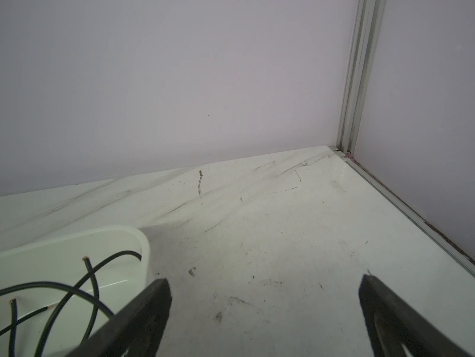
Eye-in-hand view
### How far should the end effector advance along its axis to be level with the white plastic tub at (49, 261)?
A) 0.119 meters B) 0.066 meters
B

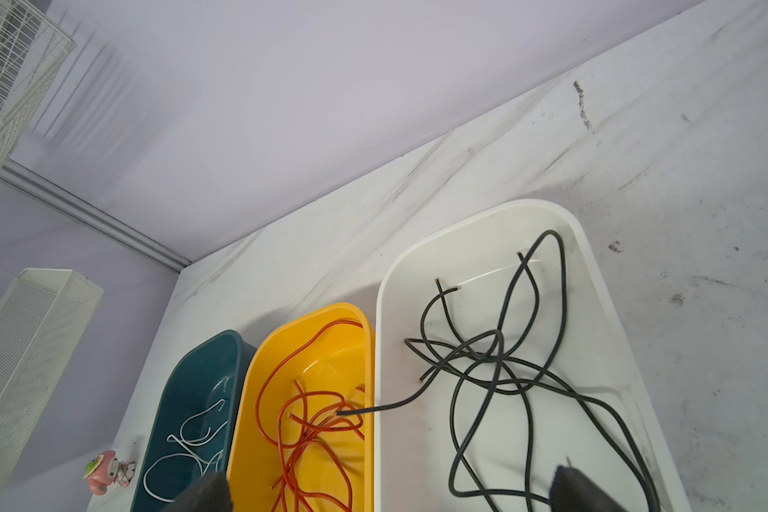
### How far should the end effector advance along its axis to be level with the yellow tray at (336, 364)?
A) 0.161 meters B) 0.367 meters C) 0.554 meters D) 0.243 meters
D

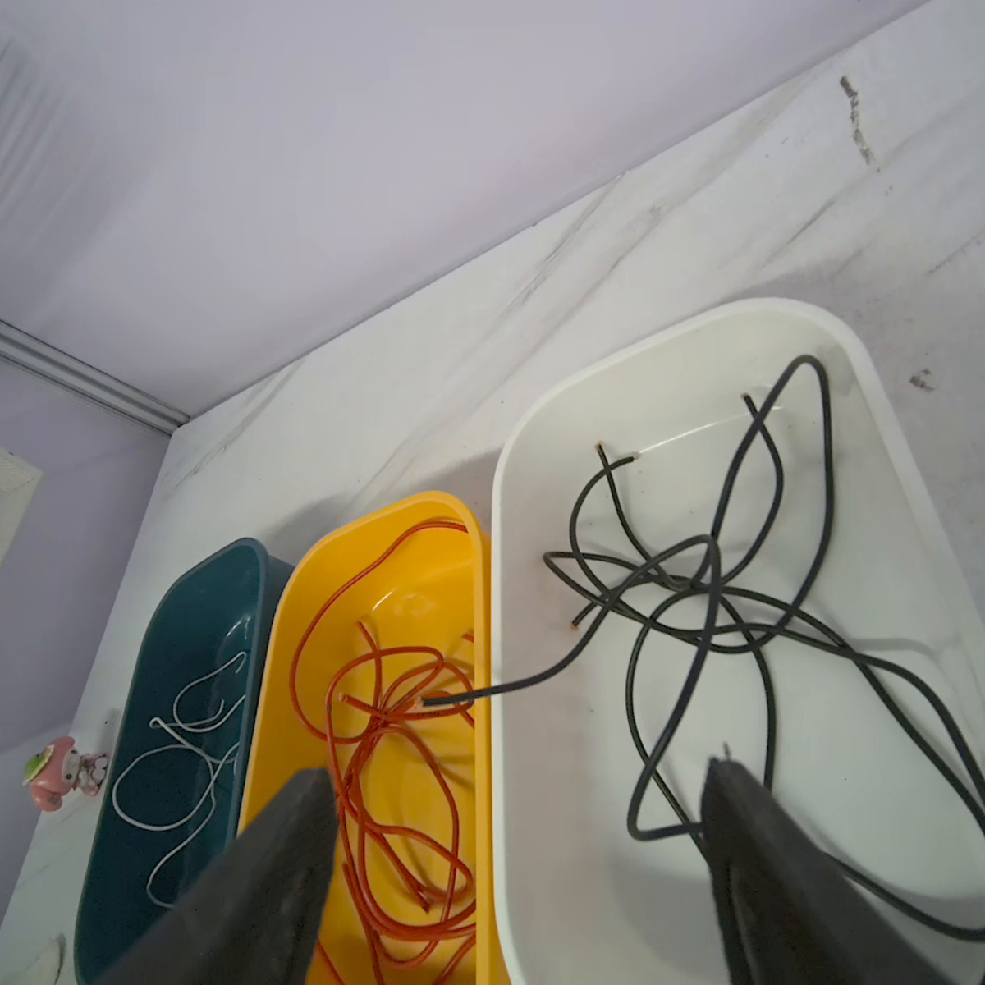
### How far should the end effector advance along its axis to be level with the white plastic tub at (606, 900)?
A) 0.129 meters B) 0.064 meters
B

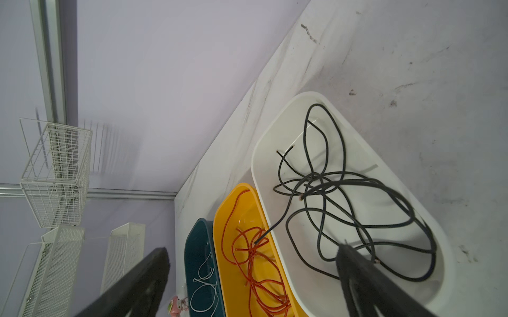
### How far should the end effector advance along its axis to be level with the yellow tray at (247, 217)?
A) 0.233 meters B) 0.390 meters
A

